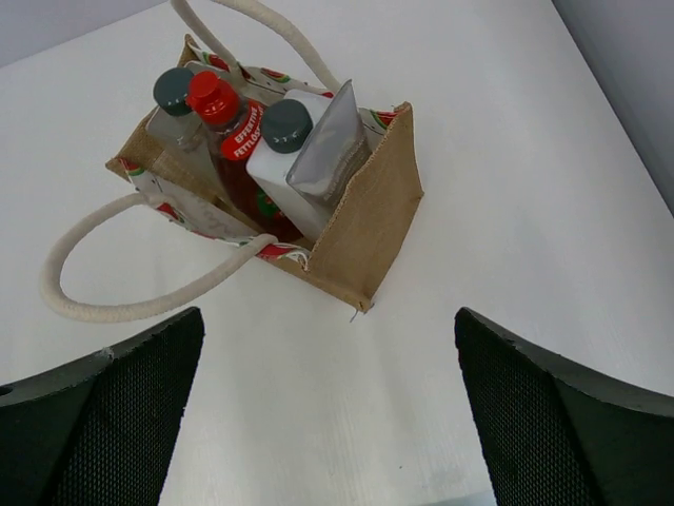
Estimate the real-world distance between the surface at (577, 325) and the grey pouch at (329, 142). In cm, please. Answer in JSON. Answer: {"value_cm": 27.7}
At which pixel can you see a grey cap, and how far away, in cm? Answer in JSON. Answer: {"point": [171, 92], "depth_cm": 30.3}
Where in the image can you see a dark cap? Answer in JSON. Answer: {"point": [285, 127]}
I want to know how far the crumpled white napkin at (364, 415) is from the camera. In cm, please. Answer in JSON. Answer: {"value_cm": null}
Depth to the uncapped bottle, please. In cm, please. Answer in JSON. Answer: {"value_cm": null}
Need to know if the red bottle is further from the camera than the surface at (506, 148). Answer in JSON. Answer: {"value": false}
